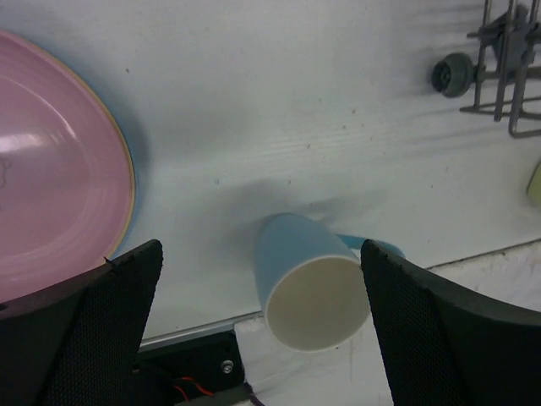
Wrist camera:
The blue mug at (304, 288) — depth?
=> 26.5 centimetres.
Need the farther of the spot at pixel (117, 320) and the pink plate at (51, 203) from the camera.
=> The pink plate at (51, 203).
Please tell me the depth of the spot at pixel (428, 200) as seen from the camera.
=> 34.4 centimetres.
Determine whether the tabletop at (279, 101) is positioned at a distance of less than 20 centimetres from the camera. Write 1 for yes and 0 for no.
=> 0
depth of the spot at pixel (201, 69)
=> 25.3 centimetres.
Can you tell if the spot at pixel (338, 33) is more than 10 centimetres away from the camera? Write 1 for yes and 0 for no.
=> 1
